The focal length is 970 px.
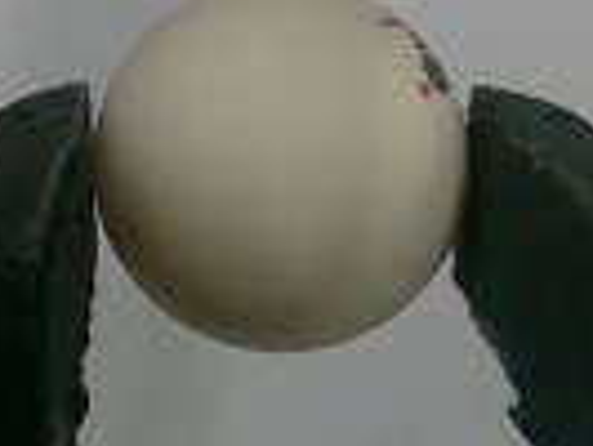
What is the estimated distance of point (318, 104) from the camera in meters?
0.081

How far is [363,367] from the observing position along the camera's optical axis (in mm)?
320

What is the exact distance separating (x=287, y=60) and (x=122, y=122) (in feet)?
0.054

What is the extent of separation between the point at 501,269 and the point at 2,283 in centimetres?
4.5

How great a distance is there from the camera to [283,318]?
0.087 meters

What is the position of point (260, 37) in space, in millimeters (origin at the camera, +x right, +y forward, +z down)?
(-3, 85, -16)

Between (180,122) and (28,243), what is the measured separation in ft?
0.060

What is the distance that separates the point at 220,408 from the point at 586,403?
0.259 m

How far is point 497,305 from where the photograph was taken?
0.092 m

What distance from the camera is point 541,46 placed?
1.038 ft

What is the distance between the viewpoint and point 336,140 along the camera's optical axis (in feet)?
0.267

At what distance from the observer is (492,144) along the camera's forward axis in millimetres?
92

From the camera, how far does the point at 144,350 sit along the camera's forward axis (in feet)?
1.093

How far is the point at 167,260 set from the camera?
0.086 m

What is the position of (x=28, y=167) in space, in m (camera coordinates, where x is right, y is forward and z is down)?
(-0.023, 0.082, -0.005)

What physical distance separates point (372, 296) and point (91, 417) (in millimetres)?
266

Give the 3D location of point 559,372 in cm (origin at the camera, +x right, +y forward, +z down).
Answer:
(2.1, 8.1, 1.2)
